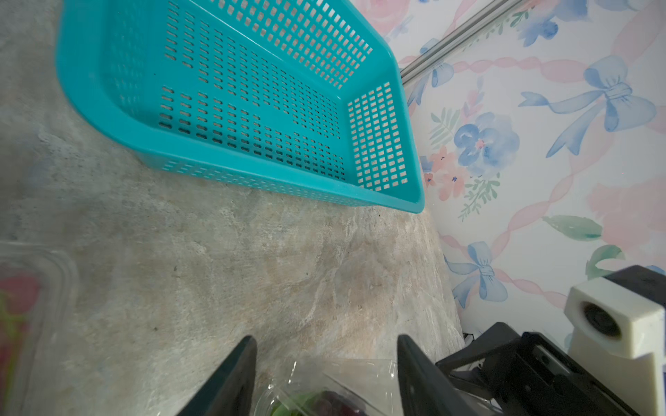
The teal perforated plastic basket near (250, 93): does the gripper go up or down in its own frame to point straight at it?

Move the gripper up.

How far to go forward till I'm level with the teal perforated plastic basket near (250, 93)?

26 centimetres more.

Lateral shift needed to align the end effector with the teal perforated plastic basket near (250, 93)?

Probably 10 centimetres to the left.

